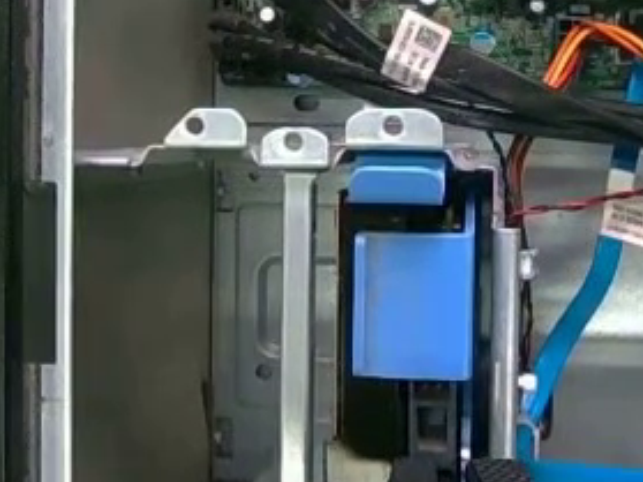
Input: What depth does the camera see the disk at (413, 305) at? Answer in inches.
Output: About 6.5in.
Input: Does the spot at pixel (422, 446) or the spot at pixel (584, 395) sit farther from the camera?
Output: The spot at pixel (584, 395).
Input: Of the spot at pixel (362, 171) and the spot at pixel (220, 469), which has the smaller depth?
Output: The spot at pixel (362, 171).
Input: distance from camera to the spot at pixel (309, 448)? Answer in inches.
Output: About 6.9in.
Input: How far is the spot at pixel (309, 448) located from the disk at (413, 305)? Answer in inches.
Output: About 1.3in.
